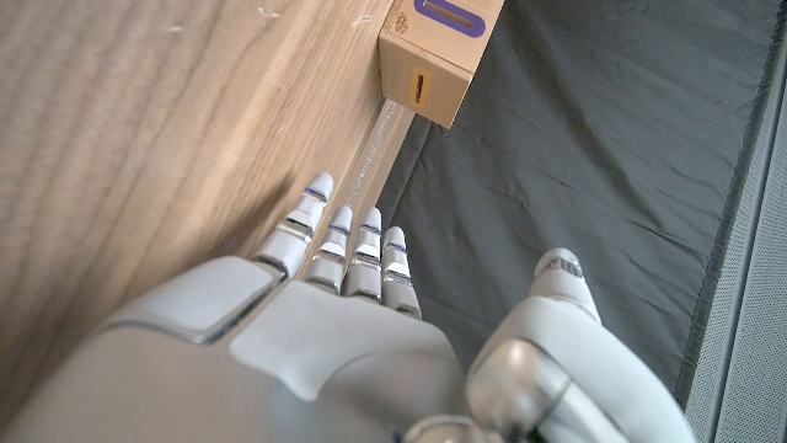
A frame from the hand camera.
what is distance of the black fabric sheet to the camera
720 millimetres

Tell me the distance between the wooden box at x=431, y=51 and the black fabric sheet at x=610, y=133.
723 millimetres

